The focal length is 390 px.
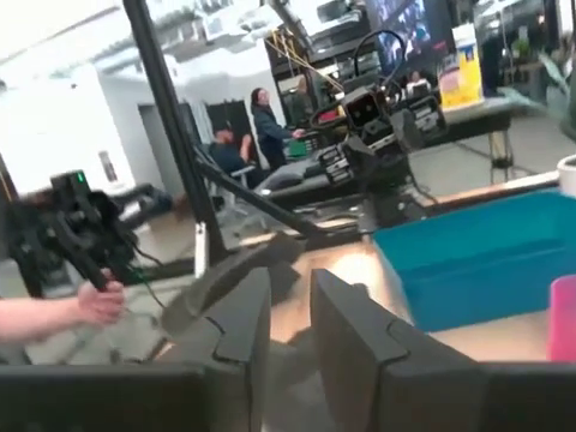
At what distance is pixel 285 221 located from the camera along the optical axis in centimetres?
79.3

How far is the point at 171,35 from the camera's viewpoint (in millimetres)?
4468

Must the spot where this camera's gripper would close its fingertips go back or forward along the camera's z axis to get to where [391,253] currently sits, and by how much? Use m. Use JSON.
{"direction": "forward", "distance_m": 0.479}

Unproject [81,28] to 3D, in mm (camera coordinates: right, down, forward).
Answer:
(-2331, -2121, 4186)

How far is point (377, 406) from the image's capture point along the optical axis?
0.06m

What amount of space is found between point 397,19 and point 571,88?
28.28 inches

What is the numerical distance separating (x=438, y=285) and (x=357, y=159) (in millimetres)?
234

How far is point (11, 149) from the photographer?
13.674 feet

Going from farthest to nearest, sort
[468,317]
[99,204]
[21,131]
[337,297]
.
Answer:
[21,131] > [99,204] > [468,317] > [337,297]

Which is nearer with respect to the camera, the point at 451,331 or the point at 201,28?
the point at 451,331

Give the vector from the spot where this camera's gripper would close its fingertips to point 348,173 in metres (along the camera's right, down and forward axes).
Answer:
(0.091, -0.084, 0.499)

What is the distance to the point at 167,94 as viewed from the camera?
0.74 metres

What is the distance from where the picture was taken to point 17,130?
4180mm

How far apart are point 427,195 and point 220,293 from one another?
1.467 feet

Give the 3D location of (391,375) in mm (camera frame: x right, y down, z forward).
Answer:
(15, 23, 59)

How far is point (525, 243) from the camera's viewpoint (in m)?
0.58

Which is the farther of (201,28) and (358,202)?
(201,28)

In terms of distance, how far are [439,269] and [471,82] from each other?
2.363ft

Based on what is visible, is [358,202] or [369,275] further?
[358,202]

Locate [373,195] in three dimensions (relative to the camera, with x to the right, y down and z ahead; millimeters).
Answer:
(163, -40, 767)

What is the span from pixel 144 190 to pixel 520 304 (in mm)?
860

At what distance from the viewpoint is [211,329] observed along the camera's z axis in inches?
2.66

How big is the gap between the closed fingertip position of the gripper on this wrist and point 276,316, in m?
0.48

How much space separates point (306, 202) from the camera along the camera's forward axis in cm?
111.8

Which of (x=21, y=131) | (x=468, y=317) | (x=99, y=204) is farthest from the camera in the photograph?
(x=21, y=131)

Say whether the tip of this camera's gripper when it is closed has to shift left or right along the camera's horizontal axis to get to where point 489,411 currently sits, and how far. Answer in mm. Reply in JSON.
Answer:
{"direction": "right", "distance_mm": 19}

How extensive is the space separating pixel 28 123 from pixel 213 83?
7.182ft
